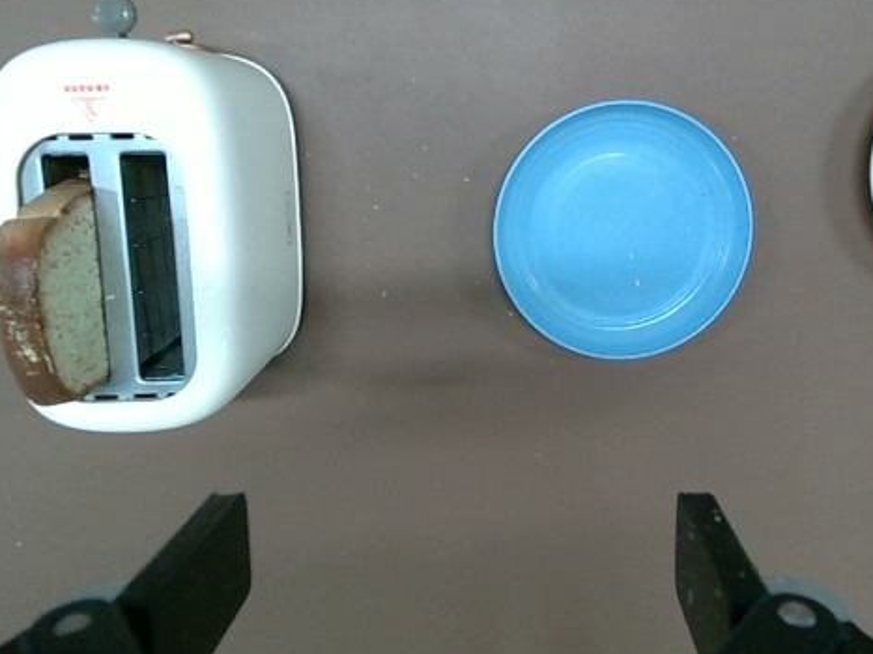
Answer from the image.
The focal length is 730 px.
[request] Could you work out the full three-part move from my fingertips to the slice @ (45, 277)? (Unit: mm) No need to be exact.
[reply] 213 millimetres left; 25 millimetres up; 182 millimetres forward.
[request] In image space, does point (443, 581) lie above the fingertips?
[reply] No.
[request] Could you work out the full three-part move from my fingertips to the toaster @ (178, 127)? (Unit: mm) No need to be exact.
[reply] 169 millimetres left; 99 millimetres up; 233 millimetres forward.
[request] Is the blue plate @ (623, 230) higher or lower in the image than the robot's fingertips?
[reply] Higher.
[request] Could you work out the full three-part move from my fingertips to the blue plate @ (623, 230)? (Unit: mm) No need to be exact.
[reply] 97 millimetres right; 29 millimetres up; 407 millimetres forward.
